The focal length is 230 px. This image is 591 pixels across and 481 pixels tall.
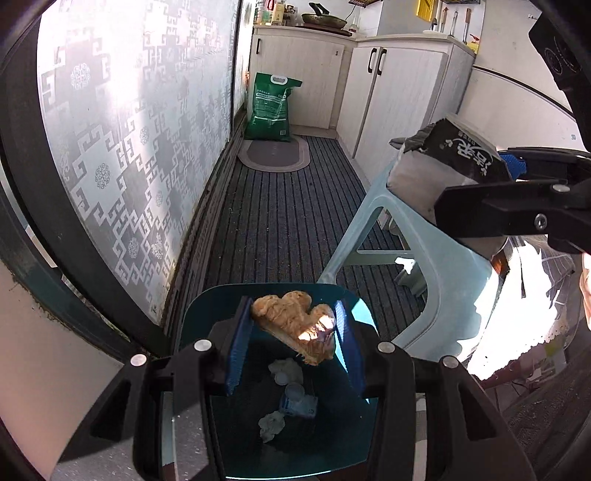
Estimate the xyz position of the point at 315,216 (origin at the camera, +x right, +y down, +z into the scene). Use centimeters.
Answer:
(8.0, -10.3, 81.4)

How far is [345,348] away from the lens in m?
0.091

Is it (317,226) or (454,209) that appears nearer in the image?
(454,209)

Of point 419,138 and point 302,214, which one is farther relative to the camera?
point 302,214

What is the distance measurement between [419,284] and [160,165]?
0.709 m

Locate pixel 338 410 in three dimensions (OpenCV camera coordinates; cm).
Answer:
(7.9, 29.1, 31.7)

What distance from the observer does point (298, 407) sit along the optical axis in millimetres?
367

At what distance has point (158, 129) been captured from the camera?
283mm

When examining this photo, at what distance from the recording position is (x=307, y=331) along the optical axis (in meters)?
0.103

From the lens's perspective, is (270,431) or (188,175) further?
(188,175)

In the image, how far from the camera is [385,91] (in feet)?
2.276

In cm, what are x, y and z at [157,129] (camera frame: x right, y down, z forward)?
(-21.7, -18.5, 28.1)

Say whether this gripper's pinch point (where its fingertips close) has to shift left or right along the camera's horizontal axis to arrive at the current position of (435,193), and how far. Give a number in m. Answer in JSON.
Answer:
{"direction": "right", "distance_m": 0.049}

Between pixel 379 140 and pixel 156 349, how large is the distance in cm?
95.0

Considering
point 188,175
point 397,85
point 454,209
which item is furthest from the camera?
point 397,85

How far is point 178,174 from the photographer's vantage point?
40.3 cm

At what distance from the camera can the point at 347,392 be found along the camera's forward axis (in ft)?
0.977

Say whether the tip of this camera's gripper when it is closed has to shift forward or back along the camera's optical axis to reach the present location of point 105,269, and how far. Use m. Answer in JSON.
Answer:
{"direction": "forward", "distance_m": 0.056}

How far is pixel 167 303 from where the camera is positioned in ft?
1.232

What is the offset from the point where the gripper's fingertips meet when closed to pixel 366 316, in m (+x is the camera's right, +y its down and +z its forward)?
(0.090, 0.052, 0.130)

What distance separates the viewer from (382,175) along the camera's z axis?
0.955ft

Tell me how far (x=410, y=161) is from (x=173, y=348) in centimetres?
45.7

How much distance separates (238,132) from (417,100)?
88.8cm

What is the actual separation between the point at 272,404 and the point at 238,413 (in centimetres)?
7.4

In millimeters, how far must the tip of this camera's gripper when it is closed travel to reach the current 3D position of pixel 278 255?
544

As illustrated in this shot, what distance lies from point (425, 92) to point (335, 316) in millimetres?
693

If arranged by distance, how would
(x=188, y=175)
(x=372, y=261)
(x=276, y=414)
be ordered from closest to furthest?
(x=276, y=414)
(x=188, y=175)
(x=372, y=261)
